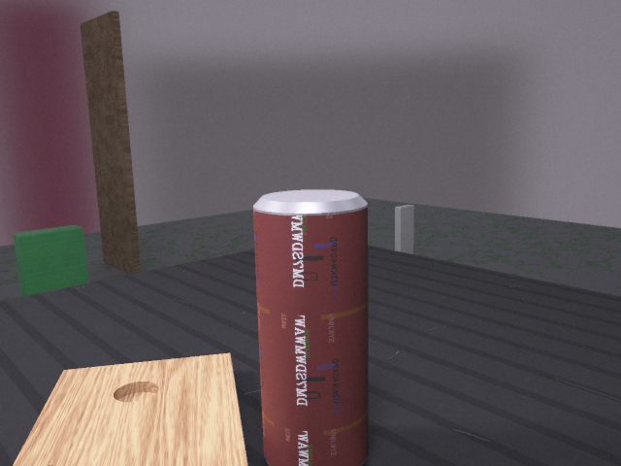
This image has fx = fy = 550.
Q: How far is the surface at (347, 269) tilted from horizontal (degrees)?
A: 90
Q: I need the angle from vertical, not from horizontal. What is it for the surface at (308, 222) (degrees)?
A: 0
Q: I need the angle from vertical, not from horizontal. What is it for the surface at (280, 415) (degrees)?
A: 0
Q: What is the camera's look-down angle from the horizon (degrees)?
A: 11
